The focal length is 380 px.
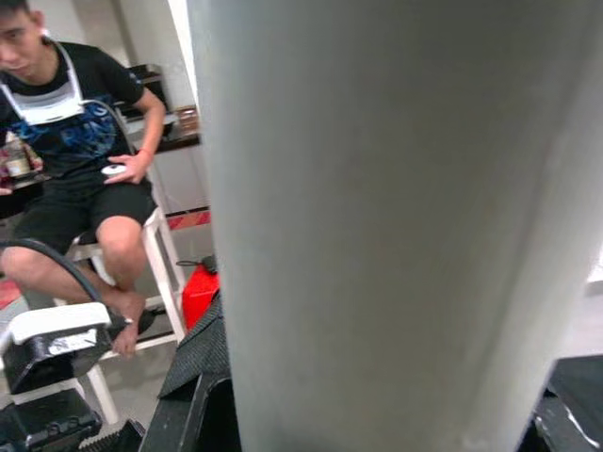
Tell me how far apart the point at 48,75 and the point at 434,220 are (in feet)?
4.415

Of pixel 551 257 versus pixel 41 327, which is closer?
pixel 551 257

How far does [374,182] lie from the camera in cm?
4.2

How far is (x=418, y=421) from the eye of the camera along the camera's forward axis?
2.16 inches

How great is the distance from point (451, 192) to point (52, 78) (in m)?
1.365

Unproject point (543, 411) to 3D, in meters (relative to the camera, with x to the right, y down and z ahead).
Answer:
(0.041, 0.032, 0.064)

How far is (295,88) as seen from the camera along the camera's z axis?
0.041 metres

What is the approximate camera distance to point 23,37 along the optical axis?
3.251 feet

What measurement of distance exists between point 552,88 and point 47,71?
1350 millimetres

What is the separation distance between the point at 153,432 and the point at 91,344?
0.182 m

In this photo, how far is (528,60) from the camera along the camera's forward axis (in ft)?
0.121

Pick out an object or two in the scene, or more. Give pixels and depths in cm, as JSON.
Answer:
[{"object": "seated person", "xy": [71, 160], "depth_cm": 122.9}]

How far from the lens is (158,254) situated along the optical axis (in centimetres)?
125.6

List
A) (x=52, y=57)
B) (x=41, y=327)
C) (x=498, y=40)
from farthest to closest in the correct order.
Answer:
(x=52, y=57) > (x=41, y=327) > (x=498, y=40)

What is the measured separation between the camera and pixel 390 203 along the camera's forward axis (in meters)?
0.042

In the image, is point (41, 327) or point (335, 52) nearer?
point (335, 52)

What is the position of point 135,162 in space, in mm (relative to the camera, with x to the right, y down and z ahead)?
(-559, -200, 1293)

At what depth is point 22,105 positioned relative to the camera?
111.9 centimetres
